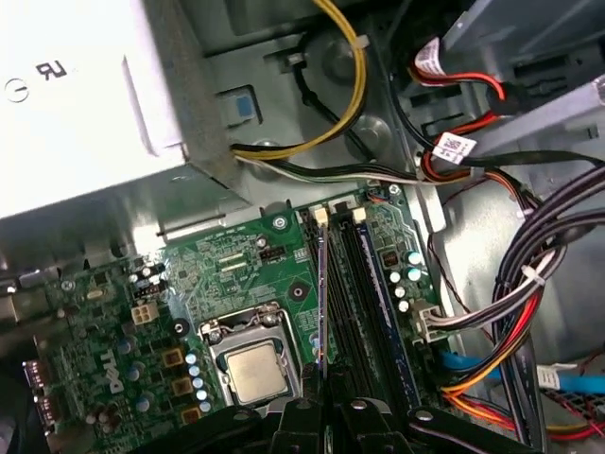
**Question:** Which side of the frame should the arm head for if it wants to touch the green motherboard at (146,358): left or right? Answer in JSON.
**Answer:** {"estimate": "left"}

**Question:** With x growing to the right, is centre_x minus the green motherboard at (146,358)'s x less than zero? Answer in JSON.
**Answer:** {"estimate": "no"}

